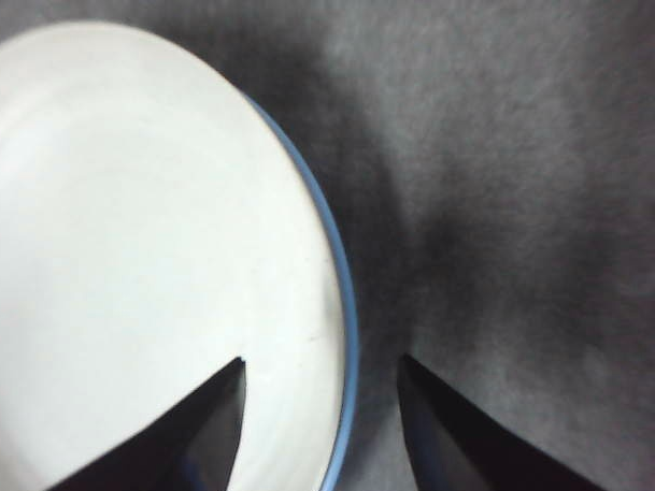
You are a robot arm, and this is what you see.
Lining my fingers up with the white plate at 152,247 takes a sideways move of 6.5 centimetres to the left.
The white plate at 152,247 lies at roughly 18.5 centimetres from the camera.
